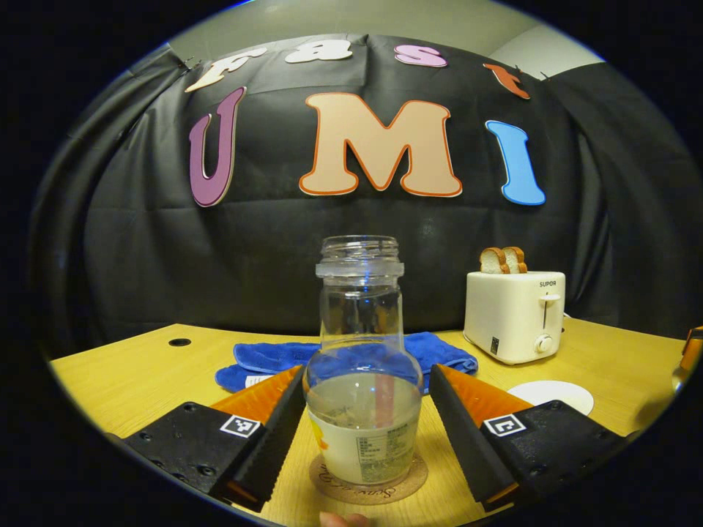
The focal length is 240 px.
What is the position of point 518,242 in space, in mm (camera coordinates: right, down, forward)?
(389, -58, 449)

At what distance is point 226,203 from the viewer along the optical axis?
1.527ft

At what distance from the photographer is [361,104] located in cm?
43.6

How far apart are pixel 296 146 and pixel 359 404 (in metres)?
0.526

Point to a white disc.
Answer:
(550, 394)

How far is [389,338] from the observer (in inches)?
4.06

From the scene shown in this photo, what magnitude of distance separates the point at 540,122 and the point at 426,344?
0.842m

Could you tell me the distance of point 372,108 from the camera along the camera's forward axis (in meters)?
0.444

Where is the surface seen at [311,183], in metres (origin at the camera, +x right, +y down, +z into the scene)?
(-0.083, -0.184, 0.447)

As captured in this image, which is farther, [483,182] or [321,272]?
[483,182]

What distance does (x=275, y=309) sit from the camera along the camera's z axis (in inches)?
20.00

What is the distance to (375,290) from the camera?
0.328 feet

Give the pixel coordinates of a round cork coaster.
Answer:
[408,482]

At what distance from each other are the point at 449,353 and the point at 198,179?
0.673 metres

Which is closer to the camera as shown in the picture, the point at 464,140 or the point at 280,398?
the point at 280,398

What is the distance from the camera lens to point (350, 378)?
0.096m

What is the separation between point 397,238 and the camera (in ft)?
1.508

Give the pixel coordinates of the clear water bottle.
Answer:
[362,365]

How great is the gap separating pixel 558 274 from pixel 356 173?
422 mm

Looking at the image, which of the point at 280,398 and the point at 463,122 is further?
the point at 463,122
